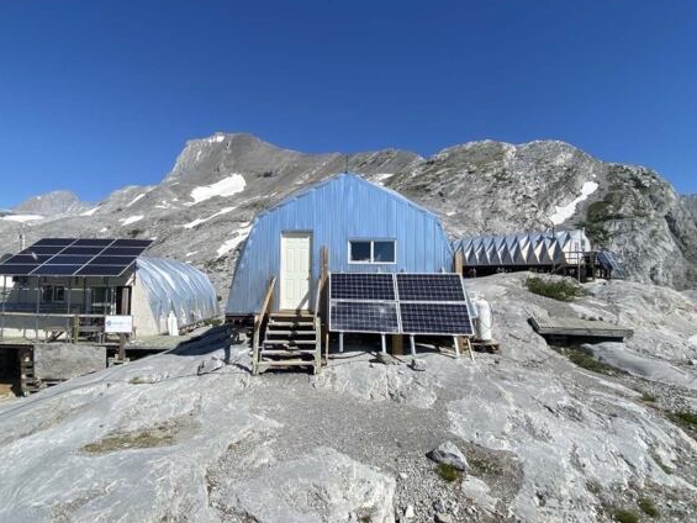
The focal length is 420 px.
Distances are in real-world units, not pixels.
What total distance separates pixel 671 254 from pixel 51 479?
268ft

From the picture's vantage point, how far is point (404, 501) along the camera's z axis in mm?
8205

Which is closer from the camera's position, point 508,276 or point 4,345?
point 4,345

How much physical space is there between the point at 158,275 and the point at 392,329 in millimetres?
18691

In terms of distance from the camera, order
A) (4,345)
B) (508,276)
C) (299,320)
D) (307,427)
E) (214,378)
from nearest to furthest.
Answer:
(307,427)
(214,378)
(299,320)
(4,345)
(508,276)

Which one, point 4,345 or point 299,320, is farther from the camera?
point 4,345

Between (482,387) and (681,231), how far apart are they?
8220 cm

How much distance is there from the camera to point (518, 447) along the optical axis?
9.98 metres

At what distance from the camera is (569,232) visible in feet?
163

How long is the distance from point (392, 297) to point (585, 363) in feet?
29.1

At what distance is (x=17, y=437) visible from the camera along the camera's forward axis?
1088 centimetres

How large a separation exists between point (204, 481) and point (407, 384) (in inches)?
253

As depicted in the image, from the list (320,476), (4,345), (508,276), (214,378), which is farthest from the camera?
(508,276)

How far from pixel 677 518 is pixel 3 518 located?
12.5 m

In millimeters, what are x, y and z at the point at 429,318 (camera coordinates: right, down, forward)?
(2664, 1921, 14436)

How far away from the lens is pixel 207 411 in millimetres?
11105

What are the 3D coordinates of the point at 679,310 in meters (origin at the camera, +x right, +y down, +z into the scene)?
(20.80, 3.09, 28.64)

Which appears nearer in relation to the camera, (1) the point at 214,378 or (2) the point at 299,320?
(1) the point at 214,378

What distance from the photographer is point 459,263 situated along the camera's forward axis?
16.5 meters

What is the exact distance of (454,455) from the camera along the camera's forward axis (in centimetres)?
921

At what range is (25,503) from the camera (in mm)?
7411

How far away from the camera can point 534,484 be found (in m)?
8.90

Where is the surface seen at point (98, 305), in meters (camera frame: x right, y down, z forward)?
(-13.74, 2.41, 22.17)
